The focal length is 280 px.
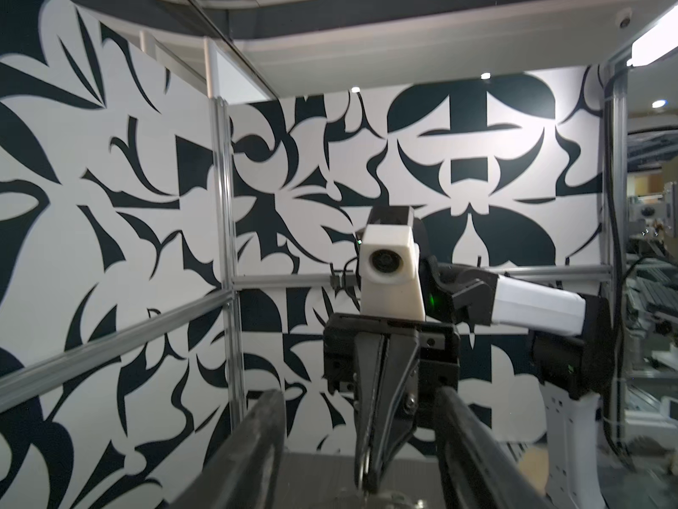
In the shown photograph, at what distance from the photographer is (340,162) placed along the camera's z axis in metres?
0.779

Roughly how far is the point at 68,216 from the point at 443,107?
79.6 cm

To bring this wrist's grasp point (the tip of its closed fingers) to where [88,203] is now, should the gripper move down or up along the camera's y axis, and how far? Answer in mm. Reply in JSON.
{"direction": "up", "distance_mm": 127}

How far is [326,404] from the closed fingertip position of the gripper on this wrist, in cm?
83.8

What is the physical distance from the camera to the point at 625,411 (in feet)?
2.252

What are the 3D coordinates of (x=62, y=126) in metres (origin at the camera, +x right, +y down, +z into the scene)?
(-0.420, -0.183, 0.455)

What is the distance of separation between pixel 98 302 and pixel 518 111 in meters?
0.977

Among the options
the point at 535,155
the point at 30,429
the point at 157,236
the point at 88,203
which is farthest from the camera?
the point at 535,155

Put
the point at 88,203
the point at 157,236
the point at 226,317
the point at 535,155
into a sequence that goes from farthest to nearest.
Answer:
the point at 226,317 → the point at 535,155 → the point at 157,236 → the point at 88,203

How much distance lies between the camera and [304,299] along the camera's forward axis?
2.739 ft

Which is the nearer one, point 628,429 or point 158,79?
point 158,79

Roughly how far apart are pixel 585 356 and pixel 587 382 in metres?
0.034

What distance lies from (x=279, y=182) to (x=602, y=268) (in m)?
0.867

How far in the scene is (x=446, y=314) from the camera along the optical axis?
0.300m

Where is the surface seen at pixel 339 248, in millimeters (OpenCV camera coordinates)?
(5, -18, 803)

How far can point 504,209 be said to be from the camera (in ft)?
2.347

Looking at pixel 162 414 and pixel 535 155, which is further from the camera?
pixel 535 155

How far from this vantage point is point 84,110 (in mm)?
486

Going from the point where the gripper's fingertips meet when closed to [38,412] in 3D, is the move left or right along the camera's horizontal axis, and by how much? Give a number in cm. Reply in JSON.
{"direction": "left", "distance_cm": 42.7}

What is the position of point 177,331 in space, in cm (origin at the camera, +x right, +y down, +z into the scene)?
(-36.8, 16.3, 68.5)

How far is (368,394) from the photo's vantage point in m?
0.166

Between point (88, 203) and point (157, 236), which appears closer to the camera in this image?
point (88, 203)

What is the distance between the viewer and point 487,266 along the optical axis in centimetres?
73.5

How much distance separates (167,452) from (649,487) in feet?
3.479

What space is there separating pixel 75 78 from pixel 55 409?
0.477 metres

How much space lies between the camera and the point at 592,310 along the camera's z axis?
14.61 inches

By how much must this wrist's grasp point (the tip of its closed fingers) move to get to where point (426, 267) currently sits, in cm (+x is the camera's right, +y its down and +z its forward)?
(8.8, -3.5, 19.9)
